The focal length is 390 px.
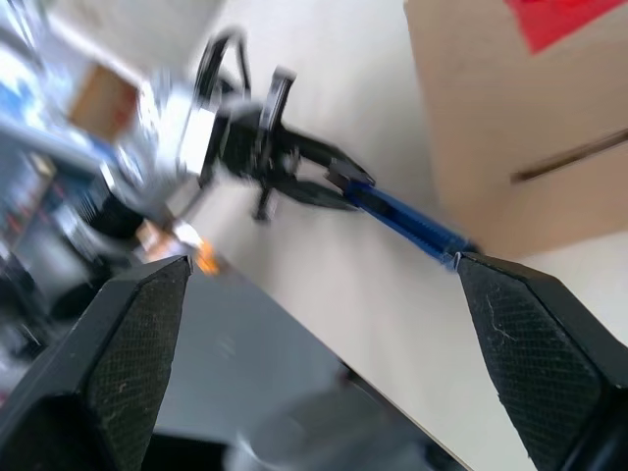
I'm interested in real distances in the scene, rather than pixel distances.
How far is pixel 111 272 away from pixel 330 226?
187 millimetres

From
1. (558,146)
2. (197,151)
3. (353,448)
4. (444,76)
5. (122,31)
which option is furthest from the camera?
(122,31)

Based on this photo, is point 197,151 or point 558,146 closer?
point 558,146

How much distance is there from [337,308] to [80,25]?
901 millimetres

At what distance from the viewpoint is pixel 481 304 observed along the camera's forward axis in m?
0.09

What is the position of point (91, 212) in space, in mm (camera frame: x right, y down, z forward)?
(-170, -15, 305)

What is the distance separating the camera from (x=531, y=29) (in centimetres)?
15.7

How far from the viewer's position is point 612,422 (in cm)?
5.6

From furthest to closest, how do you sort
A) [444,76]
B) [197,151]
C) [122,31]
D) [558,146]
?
[122,31], [197,151], [444,76], [558,146]

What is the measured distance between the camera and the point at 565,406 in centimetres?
6.2

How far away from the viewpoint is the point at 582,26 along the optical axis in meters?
0.14

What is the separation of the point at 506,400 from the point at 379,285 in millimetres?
157

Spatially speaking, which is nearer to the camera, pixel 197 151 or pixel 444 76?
pixel 444 76

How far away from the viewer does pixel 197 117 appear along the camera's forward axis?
9.58 inches

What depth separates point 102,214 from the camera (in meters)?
0.30

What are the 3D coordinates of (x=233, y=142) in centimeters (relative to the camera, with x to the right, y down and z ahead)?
(-4.8, -5.6, 24.8)

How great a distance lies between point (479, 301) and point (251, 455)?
14.20 inches

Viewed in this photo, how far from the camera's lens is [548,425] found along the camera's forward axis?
0.07 m

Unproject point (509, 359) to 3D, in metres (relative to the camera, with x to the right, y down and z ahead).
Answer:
(0.040, 0.025, 0.077)

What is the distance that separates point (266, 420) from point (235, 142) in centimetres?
30.1

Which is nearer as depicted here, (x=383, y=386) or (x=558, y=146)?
(x=558, y=146)

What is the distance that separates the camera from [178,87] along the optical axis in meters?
0.24

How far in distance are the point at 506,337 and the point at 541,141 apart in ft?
0.29
